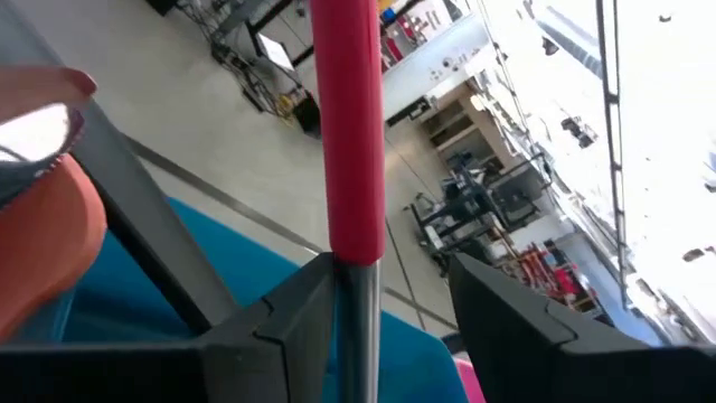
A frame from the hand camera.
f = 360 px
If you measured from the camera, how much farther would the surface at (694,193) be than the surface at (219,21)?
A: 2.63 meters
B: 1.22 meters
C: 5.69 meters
B
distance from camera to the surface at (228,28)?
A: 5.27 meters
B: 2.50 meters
B
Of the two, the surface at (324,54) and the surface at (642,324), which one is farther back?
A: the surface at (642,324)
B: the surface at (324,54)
A
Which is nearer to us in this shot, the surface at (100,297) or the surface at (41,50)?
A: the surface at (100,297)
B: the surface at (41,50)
B
